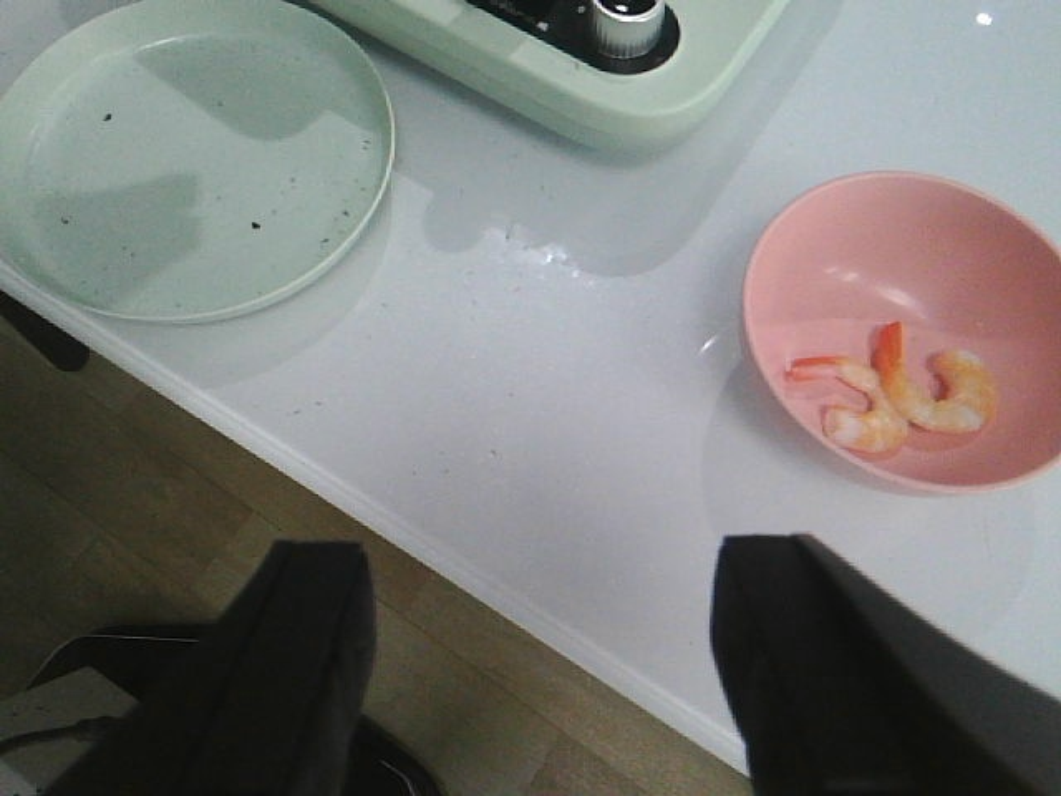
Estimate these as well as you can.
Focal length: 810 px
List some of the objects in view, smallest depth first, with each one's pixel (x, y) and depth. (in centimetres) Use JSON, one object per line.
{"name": "shrimp", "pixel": [879, 428], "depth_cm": 33.4}
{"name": "shrimp", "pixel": [968, 400], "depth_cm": 33.6}
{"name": "light green appliance", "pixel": [597, 73], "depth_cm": 34.8}
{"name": "pink bowl", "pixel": [851, 256], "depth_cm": 35.4}
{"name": "light green plate", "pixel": [161, 160], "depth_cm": 38.9}

